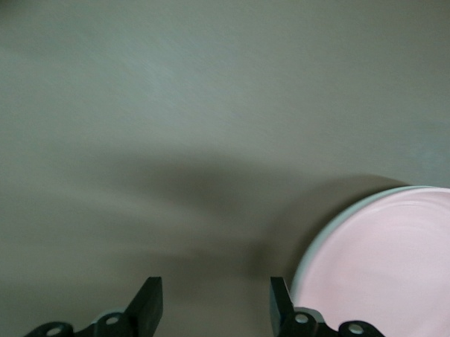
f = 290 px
Prompt: How far to the side of the end effector does the pink plate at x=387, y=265 lie?
(A) left 14.4 centimetres (B) right 14.4 centimetres
Response: B

Prompt: How far is the pink plate in front of your fingers, counting only the direction they point?
(A) 8.3 centimetres (B) 14.1 centimetres
Response: A

